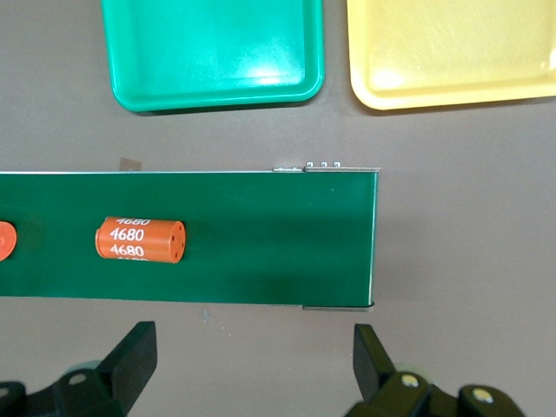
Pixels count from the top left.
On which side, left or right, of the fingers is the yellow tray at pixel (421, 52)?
right

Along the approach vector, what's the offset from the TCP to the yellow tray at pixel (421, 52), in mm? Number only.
251

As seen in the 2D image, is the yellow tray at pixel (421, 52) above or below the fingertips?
Above

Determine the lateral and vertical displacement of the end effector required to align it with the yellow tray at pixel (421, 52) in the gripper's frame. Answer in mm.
179 to the right, then 216 up

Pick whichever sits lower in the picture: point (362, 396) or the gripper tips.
Point (362, 396)

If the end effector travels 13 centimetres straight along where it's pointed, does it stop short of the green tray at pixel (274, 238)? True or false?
True

